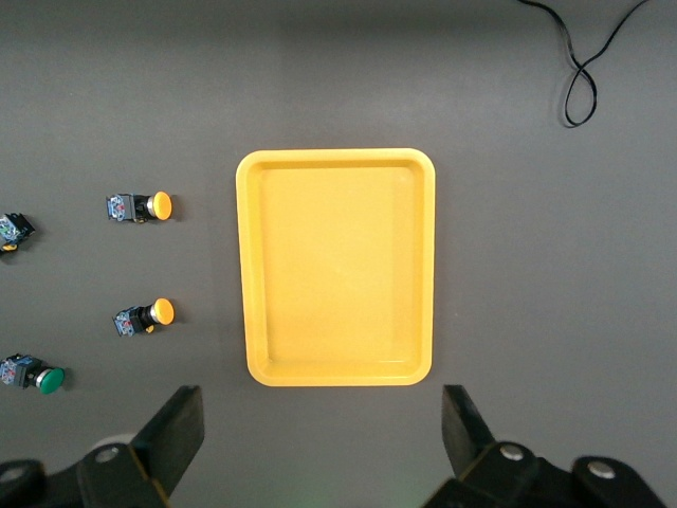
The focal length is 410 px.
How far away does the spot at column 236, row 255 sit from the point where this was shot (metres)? Close to 0.592 metres.
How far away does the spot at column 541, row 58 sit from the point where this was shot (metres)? Close to 0.539 metres.
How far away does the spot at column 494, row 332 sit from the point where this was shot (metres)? Close to 0.600 metres.
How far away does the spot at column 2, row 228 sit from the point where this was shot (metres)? Close to 0.571 metres.
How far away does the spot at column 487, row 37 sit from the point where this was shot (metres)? Close to 0.536 metres.
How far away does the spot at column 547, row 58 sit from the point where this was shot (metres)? Close to 0.538 metres.
